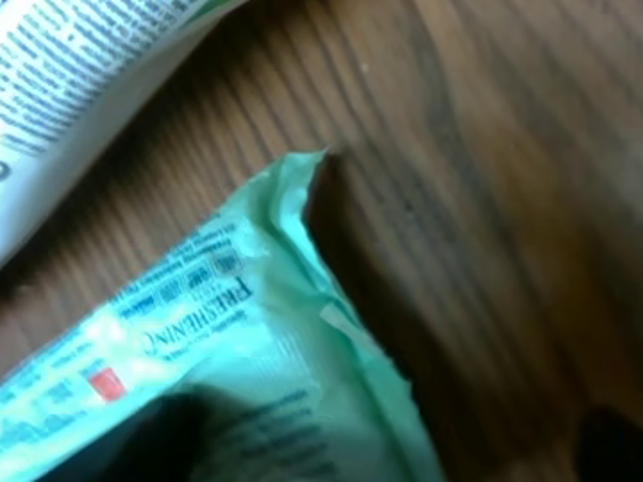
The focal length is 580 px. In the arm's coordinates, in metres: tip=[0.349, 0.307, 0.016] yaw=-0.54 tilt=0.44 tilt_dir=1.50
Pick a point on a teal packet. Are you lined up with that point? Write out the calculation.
Teal packet: pixel (234, 329)
Where the gripper would land: (384, 431)
Gap right in the picture ≈ -0.020 m
Gap up in the picture ≈ 0.018 m
Picture right, in the arm's axes = (cos(yaw), sin(yaw)) = (cos(-0.54), sin(-0.54)) = (0.858, -0.514)
Picture up, in the arm's axes = (-sin(yaw), cos(yaw)) = (0.514, 0.858)
Move = gap right * picture right + gap up * picture up = -0.020 * (0.858, -0.514) + 0.018 * (0.514, 0.858) = (-0.008, 0.026) m
Target = tip + move = (0.349, 0.307) + (-0.008, 0.026) = (0.341, 0.333) m
Length of the move = sqrt((-0.008)^2 + 0.026^2) = 0.027 m
Lined up (within 0.02 m)? 0.027 >= 0.02, so no
